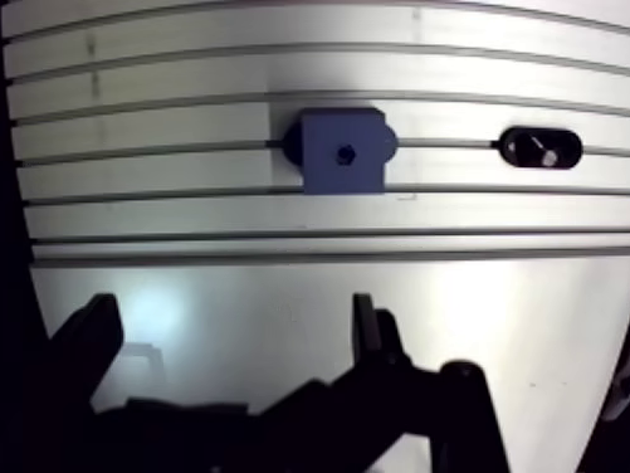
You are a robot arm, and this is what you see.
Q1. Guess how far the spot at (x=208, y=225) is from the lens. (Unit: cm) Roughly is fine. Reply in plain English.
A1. The camera is separated from the spot at (x=208, y=225) by 53 cm.

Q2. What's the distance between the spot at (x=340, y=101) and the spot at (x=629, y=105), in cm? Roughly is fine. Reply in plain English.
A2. Going straight from the spot at (x=340, y=101) to the spot at (x=629, y=105) covers 35 cm.

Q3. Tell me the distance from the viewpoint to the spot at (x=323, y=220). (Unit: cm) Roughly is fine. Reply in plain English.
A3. Relative to the camera, the spot at (x=323, y=220) sits at a depth of 52 cm.

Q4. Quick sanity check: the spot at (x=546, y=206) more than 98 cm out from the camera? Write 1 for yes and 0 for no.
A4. 0

